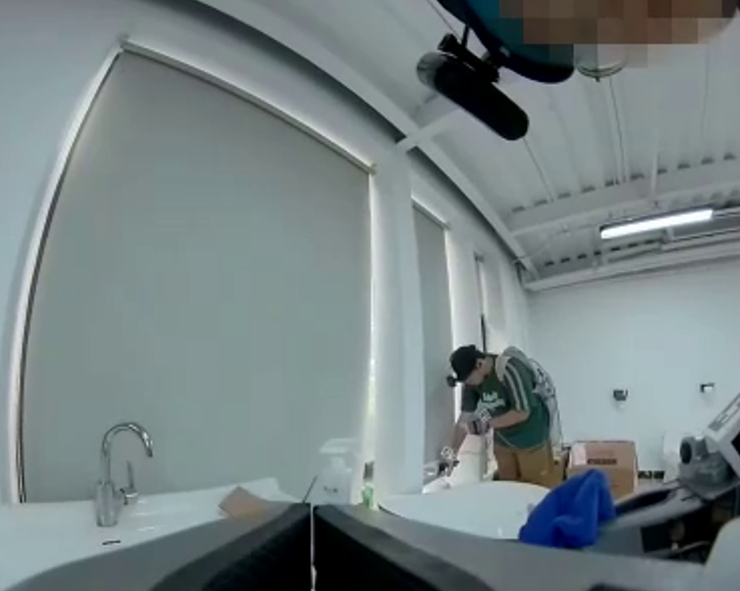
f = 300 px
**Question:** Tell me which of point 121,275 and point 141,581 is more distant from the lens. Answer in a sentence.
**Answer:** Comparing how far point 121,275 and point 141,581 are from the camera, the farther is point 121,275.

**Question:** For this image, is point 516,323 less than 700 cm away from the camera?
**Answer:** yes

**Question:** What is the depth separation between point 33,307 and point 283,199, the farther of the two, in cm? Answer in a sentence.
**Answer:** In this image, point 283,199 is behind point 33,307 by roughly 86.5 cm.

